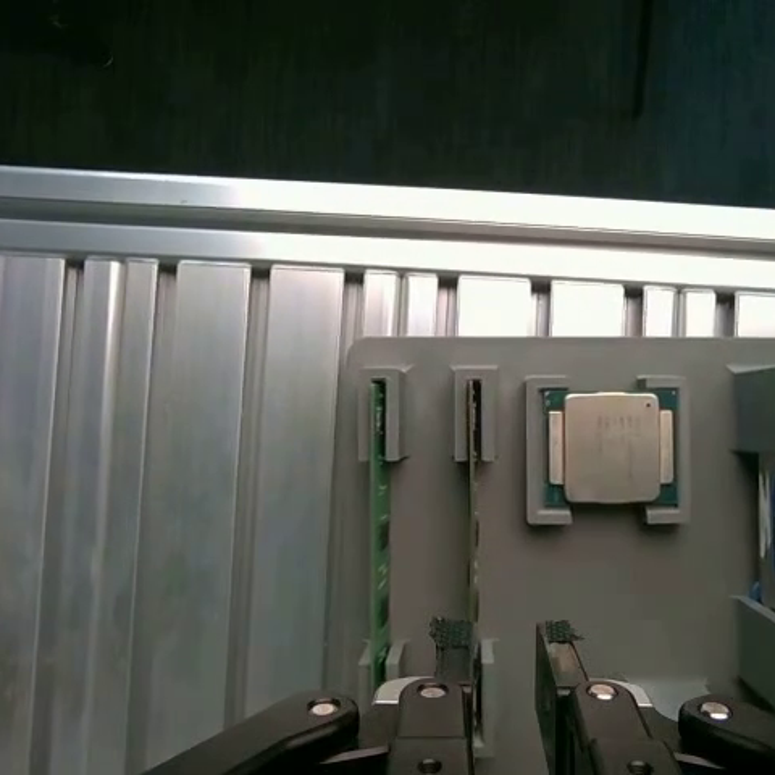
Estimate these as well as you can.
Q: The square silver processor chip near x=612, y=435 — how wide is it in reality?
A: 3.7 cm
